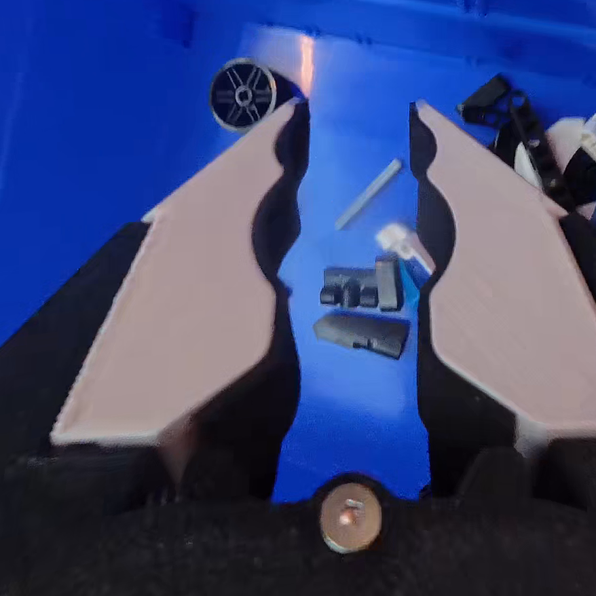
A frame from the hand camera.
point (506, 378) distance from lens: 7.1 cm
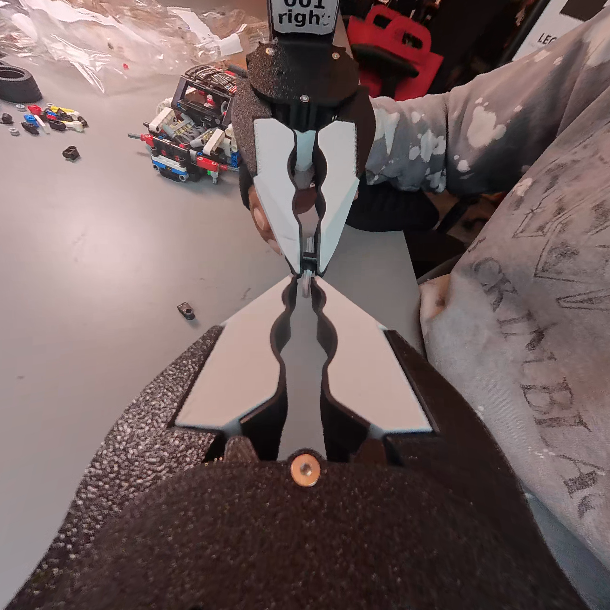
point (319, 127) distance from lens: 17.9 cm
